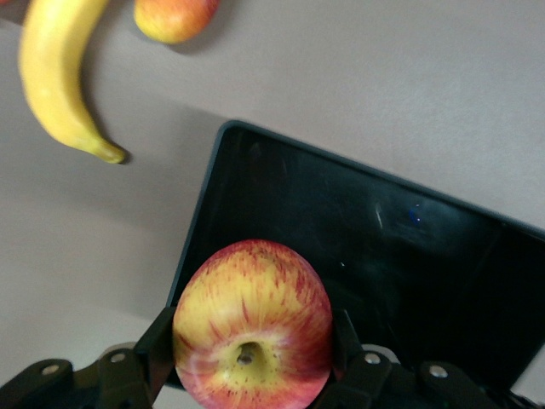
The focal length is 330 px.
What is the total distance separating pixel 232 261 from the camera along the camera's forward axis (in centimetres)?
14.3

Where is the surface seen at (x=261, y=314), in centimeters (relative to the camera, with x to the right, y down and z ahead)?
(-0.5, 4.1, 12.8)

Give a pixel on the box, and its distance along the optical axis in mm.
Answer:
[367, 246], 366 mm

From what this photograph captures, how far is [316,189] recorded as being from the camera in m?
0.345

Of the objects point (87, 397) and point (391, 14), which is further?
point (391, 14)

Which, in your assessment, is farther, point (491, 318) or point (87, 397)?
point (491, 318)

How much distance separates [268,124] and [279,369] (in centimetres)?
24.1

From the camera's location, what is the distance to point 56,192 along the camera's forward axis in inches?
13.54

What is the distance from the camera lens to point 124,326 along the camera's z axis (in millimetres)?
399

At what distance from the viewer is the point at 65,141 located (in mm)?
299

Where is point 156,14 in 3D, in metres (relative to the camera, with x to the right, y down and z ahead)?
(-0.092, -0.150, 0.253)

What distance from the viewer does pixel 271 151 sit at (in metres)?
0.332

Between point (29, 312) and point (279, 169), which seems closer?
point (279, 169)

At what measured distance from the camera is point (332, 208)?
351mm

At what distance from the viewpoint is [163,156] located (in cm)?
33.3

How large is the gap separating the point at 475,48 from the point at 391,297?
27.2cm

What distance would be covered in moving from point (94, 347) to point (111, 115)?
28.6cm

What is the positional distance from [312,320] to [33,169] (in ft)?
1.127

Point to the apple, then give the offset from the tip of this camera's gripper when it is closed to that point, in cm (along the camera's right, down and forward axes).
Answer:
[254,328], offset (0.2, -1.6, -3.6)
